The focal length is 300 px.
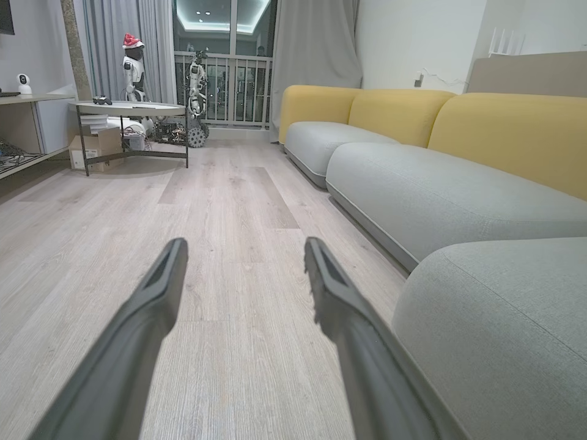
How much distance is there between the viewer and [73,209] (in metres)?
1.39

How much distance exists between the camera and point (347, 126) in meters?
2.48

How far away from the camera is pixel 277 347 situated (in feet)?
2.56

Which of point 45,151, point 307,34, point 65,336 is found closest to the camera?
point 65,336

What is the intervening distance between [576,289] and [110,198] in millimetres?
1811

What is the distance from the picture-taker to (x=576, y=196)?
3.776 ft

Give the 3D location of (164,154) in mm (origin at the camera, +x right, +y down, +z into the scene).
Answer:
(-1043, -534, 2297)

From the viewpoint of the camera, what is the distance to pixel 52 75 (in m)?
2.16

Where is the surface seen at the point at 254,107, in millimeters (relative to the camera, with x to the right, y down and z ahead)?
(-509, -1474, 3845)

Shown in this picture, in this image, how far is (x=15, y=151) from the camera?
152.1cm

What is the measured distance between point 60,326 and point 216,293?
440 millimetres

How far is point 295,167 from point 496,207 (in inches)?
71.34

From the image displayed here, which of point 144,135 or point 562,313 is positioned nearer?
point 562,313

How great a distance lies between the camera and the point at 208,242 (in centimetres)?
123.6

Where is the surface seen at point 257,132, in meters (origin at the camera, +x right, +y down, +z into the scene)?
(-0.472, -1.137, 3.807)

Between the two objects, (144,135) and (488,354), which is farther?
(144,135)

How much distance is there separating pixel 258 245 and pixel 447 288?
80.6 cm

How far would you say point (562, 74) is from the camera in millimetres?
1489

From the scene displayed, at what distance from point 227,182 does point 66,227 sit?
3.377ft

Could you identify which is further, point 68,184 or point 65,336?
point 68,184

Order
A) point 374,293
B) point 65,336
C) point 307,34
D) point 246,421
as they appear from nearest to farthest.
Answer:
point 246,421 → point 65,336 → point 374,293 → point 307,34

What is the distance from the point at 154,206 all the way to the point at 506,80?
2.09 metres

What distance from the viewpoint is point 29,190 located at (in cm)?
155.2
